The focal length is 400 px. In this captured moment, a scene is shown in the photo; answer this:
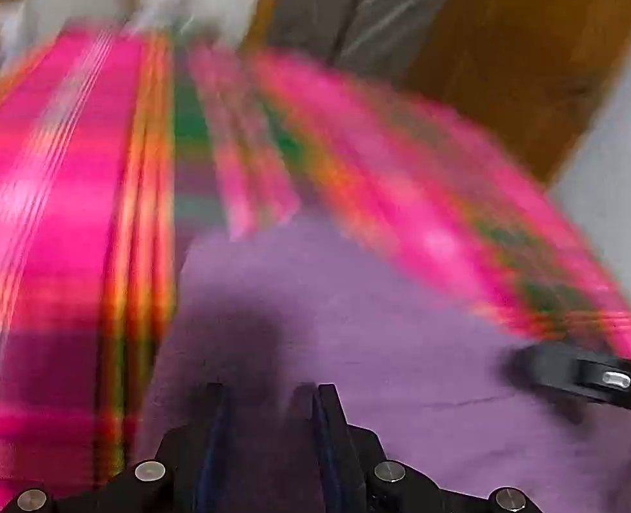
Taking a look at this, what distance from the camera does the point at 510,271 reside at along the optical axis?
12.10 inches

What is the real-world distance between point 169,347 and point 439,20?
194.5 cm

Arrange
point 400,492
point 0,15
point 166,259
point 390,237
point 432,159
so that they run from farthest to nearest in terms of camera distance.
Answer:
point 0,15 → point 432,159 → point 390,237 → point 166,259 → point 400,492

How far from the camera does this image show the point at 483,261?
0.30 meters

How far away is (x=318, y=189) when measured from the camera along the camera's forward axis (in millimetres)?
275

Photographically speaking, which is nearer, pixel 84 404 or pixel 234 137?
pixel 84 404

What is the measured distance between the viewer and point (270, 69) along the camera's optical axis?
1.531ft

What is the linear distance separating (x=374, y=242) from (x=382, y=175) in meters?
0.10

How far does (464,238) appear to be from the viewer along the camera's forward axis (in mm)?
313

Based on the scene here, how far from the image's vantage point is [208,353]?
135 millimetres

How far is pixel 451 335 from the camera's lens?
0.20m

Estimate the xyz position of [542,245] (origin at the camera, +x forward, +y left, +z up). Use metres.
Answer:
(0.391, -0.254, 0.017)

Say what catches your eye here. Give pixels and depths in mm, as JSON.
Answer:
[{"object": "purple garment", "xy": [342, 315], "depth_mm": 172}]

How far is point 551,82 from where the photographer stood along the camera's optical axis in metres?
0.97

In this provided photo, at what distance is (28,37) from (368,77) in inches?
57.84

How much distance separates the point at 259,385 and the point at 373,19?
1.84 meters

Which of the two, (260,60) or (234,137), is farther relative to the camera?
(260,60)

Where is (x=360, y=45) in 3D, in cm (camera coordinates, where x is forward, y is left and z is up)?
(165.1, -22.9, 97.7)
